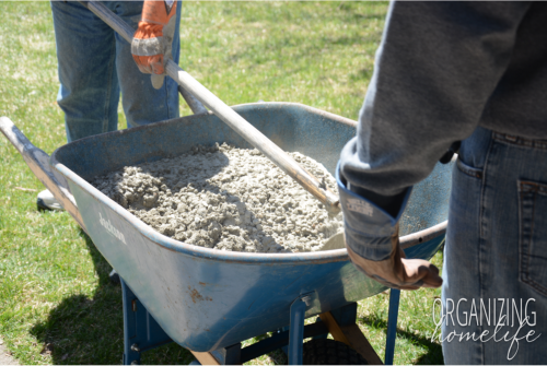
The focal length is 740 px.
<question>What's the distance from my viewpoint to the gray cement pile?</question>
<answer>2.08 m</answer>
